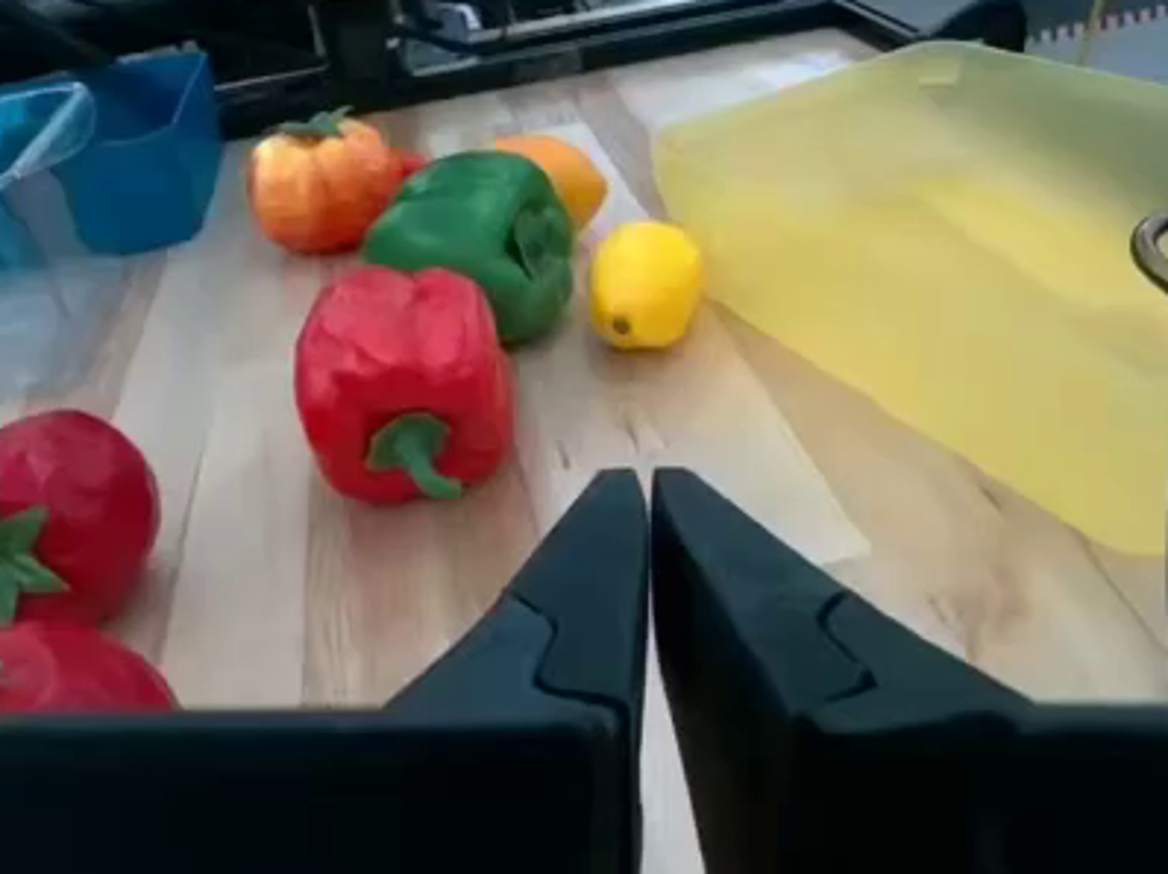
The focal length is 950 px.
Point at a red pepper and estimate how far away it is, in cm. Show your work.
Location: (403, 365)
Edges: (403, 274), (403, 500)
Span in pixels = 500 - 274 = 226 px
Actual span ≈ 7.8 cm
Distance from the camera = focal length × actual span / span in pixels = 950 × 7.8 / 226 = 32.8 cm
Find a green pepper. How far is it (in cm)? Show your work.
Location: (473, 218)
Edges: (405, 183), (570, 284)
Span in pixels = √((570 - 405)² + (284 - 183)²) = 193 px
Actual span ≈ 8.2 cm
Distance from the camera = focal length × actual span / span in pixels = 950 × 8.2 / 193 = 40.4 cm
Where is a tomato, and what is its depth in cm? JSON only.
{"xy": [30, 546], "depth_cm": 27.0}
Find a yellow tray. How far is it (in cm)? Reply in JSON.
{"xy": [911, 200], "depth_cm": 47.9}
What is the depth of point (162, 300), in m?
0.50
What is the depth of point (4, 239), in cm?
39.1
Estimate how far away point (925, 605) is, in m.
0.27
